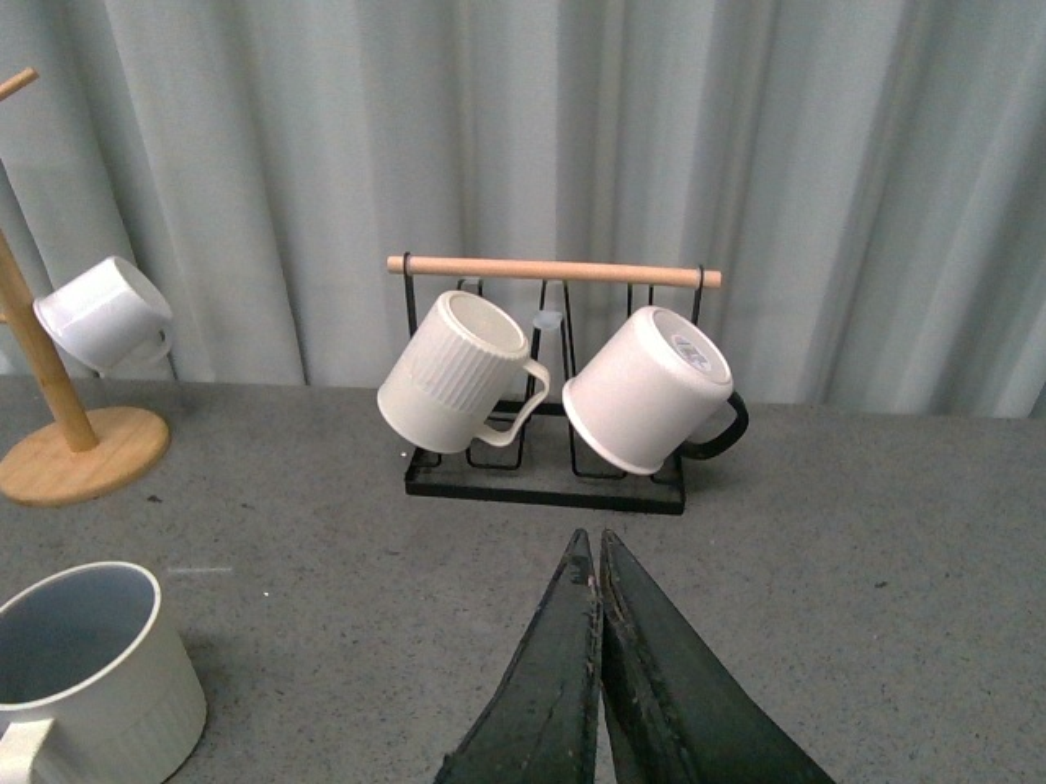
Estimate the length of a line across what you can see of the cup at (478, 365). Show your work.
Actual size ≈ 11.6 cm
Edges: (423, 449), (510, 318)
Apparent size = √((510 - 423)² + (449 - 318)²) = 157 px
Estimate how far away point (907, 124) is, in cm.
54.6
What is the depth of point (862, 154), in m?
0.524
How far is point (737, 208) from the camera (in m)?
0.595
